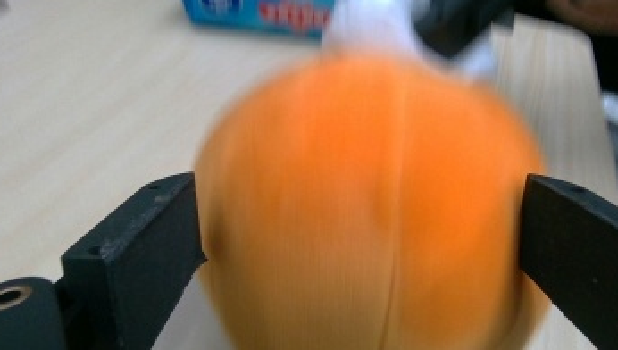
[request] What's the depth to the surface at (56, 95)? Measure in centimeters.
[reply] 26.2
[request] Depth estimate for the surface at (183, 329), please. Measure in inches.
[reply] 6.4
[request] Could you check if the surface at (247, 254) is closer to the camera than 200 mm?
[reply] Yes
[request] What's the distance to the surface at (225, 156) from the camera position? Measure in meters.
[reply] 0.095
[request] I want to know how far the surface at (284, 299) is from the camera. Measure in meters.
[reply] 0.082
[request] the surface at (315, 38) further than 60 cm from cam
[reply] No
